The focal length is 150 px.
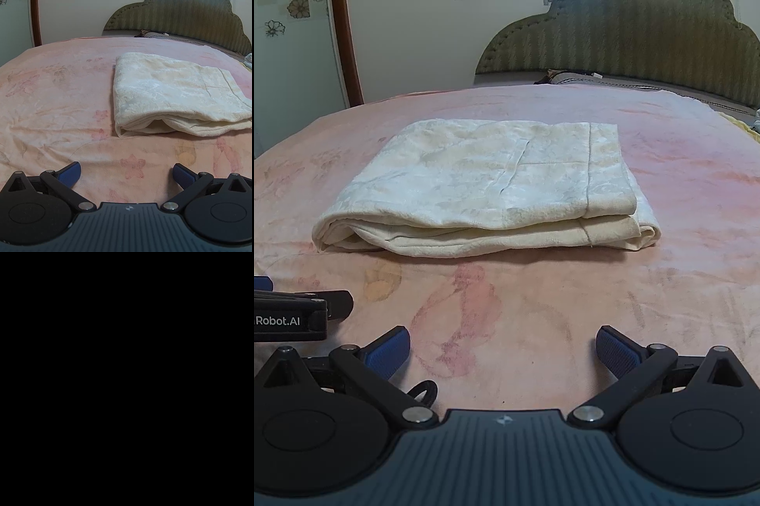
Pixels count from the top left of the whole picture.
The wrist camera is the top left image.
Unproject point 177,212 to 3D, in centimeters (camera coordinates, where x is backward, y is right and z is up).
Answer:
(-5.5, 2.4, -4.0)

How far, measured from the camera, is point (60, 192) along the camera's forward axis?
0.07 meters

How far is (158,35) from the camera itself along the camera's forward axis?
109.0 cm

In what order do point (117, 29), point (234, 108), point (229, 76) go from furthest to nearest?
point (117, 29), point (229, 76), point (234, 108)

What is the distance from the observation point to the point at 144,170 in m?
0.15

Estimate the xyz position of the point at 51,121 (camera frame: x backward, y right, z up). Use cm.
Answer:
(-19.8, -11.3, 0.8)

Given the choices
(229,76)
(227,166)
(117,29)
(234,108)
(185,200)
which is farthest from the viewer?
(117,29)

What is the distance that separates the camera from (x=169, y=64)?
0.928ft

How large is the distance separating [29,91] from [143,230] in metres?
0.33

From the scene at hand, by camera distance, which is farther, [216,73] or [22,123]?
[216,73]

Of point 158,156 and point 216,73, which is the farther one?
point 216,73

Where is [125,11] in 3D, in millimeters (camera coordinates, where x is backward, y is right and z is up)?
(-1144, -14, 1167)

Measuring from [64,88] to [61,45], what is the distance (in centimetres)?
48.0

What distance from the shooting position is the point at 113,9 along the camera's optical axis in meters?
1.15

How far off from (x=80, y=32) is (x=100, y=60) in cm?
128.7

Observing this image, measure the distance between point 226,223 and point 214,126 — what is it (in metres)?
0.15

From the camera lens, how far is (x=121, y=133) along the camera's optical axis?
18.1 cm

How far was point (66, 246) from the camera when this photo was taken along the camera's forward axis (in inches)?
1.32

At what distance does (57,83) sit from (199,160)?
0.995 feet

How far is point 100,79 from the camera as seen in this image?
29.5 cm

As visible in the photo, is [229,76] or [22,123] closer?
[22,123]

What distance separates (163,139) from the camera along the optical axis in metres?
0.18

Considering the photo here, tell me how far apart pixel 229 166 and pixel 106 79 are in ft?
0.90
